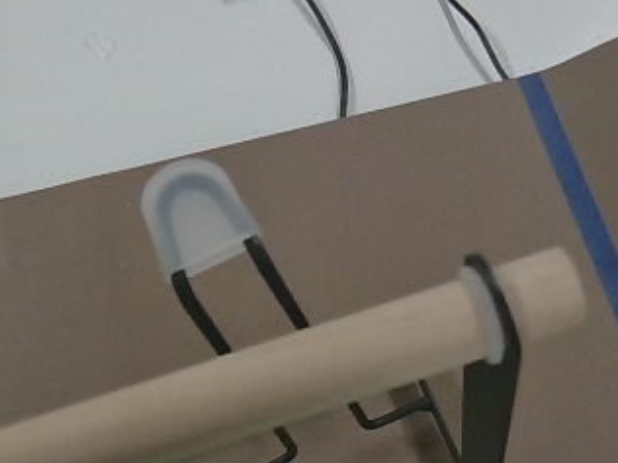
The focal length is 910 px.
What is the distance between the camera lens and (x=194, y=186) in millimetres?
191

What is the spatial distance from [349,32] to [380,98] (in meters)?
0.055

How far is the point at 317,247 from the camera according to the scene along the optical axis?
0.361 meters

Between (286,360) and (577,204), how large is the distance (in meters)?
0.238

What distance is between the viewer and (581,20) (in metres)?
0.534

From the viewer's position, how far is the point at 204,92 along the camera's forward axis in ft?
1.769

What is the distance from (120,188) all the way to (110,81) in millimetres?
183

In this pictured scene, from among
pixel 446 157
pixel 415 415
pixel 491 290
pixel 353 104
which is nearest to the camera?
pixel 491 290

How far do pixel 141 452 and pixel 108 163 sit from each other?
0.393 metres

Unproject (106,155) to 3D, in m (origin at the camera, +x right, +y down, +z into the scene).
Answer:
(-0.115, -0.044, 0.525)

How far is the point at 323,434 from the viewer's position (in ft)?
1.062

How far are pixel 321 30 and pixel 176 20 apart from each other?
0.091 metres

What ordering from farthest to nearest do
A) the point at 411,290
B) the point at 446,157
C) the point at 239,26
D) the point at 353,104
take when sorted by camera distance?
the point at 239,26 > the point at 353,104 > the point at 446,157 > the point at 411,290

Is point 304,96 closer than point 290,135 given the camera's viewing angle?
No

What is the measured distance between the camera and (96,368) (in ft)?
1.149

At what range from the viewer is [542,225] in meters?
0.353

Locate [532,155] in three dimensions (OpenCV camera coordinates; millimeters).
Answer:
(92, -31, 369)

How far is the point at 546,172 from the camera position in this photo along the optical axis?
364 mm

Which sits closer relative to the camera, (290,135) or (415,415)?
(415,415)

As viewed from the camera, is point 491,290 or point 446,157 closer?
point 491,290

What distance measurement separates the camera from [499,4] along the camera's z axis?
0.547 m

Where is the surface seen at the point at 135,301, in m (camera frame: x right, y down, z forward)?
(-0.068, 0.028, 0.361)

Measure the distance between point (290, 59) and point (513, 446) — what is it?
303 millimetres
